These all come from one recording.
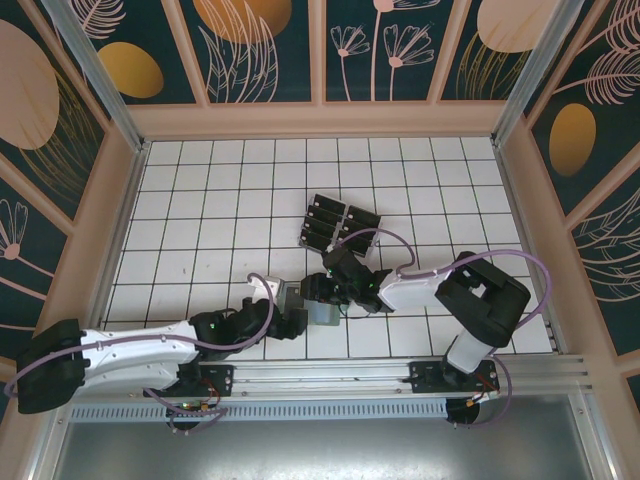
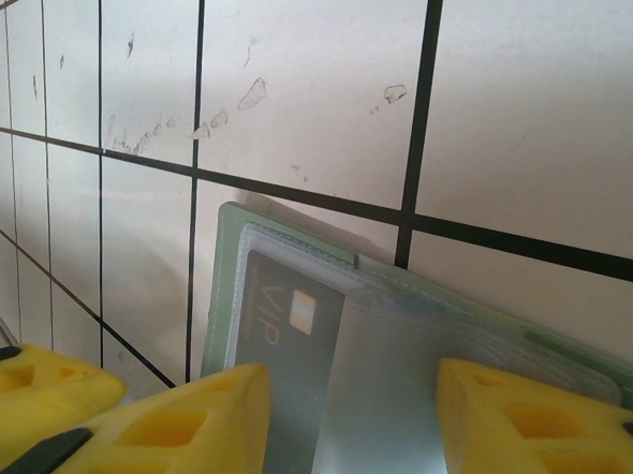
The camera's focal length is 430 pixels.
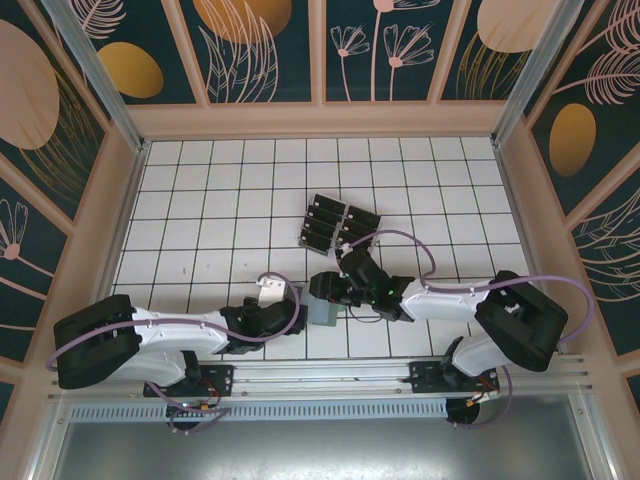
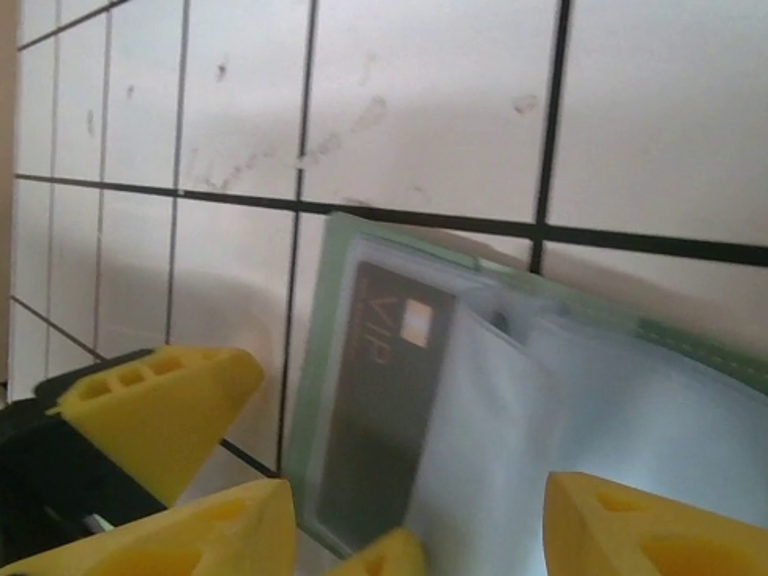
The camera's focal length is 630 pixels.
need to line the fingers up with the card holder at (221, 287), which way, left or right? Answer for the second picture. Left
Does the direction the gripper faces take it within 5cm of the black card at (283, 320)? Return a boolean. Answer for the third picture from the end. True
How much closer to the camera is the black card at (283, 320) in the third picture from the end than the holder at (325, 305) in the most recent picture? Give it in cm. 7.5cm
